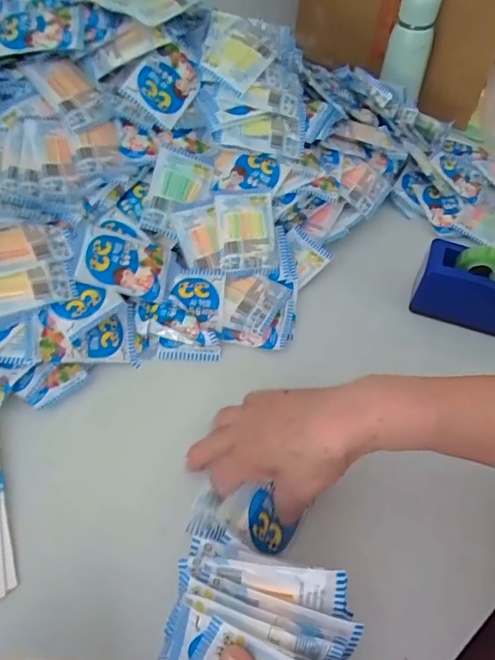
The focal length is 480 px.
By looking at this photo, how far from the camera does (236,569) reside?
0.294m

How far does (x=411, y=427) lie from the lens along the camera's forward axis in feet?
1.048

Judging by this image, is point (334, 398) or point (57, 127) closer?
point (334, 398)

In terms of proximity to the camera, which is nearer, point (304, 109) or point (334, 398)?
point (334, 398)

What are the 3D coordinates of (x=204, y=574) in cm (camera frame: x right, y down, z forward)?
(-2.6, 14.9, 29.2)

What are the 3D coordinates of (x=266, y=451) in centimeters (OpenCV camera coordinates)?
(1.4, 8.5, 33.4)

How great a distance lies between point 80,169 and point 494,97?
60.8 cm

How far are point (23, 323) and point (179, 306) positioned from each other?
0.152 metres

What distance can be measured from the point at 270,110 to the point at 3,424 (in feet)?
1.432

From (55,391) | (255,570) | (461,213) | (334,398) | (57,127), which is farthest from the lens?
(461,213)

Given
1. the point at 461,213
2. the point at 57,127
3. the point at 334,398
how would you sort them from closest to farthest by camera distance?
1. the point at 334,398
2. the point at 57,127
3. the point at 461,213

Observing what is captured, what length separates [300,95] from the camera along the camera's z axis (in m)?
0.576

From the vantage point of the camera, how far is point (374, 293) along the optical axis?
604mm

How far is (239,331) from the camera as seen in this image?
0.516 metres

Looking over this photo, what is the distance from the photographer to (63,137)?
516 mm

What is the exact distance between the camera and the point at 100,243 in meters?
0.496

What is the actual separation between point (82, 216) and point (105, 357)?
0.155 meters

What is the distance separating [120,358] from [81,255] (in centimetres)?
11.1

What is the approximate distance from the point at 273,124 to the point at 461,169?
29.8cm

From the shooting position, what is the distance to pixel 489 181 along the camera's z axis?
68.3cm

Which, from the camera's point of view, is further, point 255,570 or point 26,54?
point 26,54

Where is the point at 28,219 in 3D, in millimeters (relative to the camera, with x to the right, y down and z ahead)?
(-222, -112, 485)

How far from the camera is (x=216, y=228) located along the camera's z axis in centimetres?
54.4
